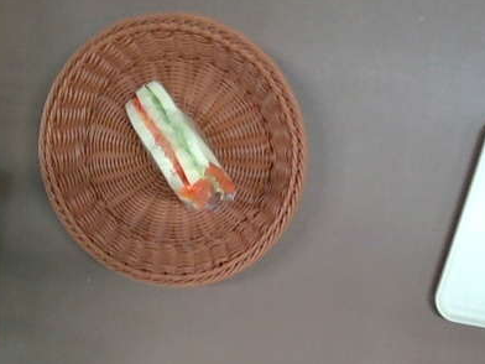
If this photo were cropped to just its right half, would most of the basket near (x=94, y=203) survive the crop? No
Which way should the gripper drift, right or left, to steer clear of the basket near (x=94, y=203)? Right
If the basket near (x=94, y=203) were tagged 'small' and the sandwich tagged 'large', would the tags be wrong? Yes
